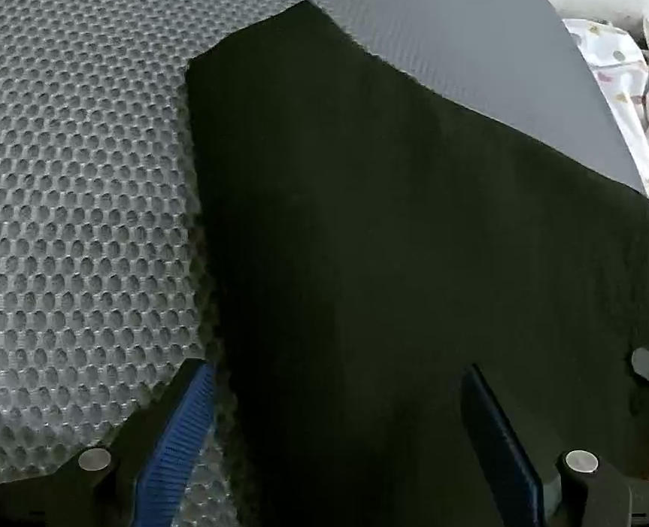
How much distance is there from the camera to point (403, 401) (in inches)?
5.80

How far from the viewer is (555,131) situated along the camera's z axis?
37.8 cm

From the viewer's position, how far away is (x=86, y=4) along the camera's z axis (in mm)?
154

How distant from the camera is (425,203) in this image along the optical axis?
18.7 cm

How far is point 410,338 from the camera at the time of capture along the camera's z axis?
0.522ft

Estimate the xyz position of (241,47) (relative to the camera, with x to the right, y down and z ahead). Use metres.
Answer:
(-0.033, -0.085, 0.168)

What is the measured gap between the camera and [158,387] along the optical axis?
133 millimetres

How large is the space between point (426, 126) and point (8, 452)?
0.202 meters

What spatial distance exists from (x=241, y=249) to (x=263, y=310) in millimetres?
21

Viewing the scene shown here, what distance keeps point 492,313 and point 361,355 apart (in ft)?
0.245

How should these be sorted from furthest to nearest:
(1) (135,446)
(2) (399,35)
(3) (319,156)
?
(2) (399,35), (3) (319,156), (1) (135,446)

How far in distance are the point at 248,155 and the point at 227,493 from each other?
0.112 m

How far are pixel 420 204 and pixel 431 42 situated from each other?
179 mm

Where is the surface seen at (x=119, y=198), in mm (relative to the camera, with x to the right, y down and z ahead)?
(-69, -21, 145)

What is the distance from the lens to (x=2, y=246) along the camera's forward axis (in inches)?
4.61

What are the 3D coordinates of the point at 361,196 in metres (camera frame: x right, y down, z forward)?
(0.013, -0.024, 0.169)

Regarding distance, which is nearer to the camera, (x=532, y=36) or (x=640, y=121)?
(x=532, y=36)

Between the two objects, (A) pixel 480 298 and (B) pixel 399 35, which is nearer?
(A) pixel 480 298

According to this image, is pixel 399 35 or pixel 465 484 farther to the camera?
pixel 399 35

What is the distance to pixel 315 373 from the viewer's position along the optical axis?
13.9 centimetres

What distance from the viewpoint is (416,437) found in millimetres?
144

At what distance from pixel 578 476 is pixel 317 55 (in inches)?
6.87

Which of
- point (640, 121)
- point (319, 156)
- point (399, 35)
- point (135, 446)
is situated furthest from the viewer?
point (640, 121)
